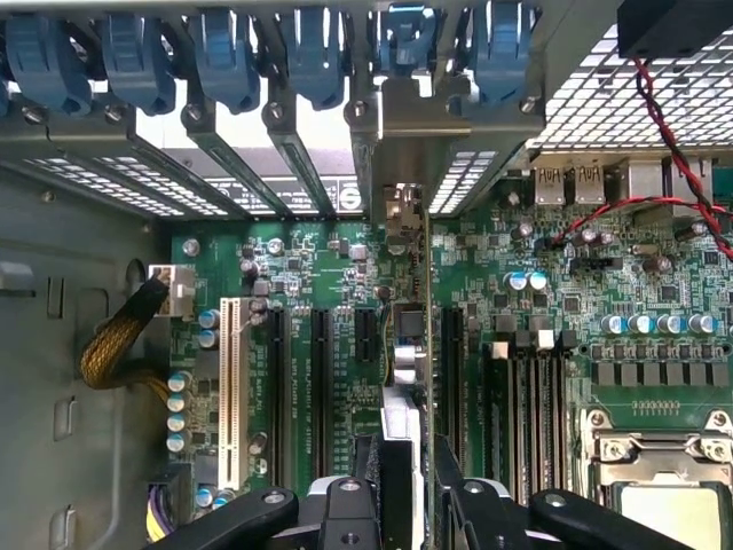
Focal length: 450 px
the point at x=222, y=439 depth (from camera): 20.3 centimetres.
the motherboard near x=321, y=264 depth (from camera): 22.0 centimetres.
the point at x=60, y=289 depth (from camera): 15.6 centimetres.
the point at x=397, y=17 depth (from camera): 9.7 centimetres.
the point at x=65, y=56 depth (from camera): 10.0 centimetres.
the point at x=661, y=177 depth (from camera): 18.8 centimetres.
